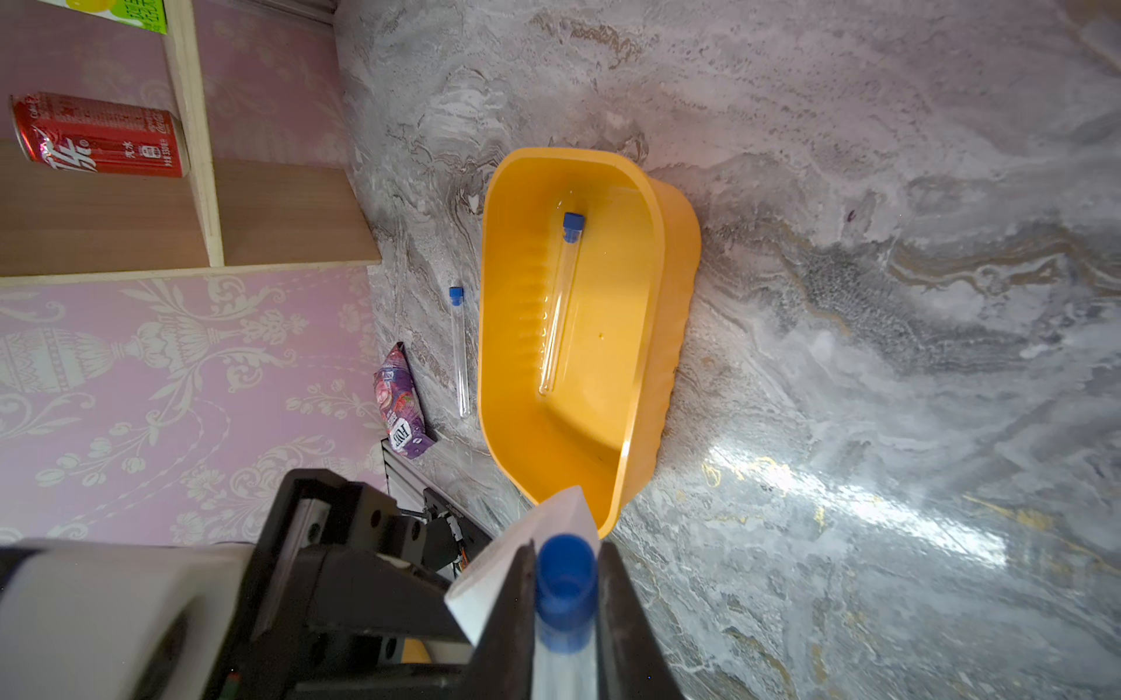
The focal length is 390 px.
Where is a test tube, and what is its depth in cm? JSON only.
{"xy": [574, 222], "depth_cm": 30.6}
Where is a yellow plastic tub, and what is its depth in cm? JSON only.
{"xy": [581, 436], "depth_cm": 35.5}
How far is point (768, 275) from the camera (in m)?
0.223
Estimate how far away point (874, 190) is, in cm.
18.4
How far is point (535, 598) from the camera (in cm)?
8.3
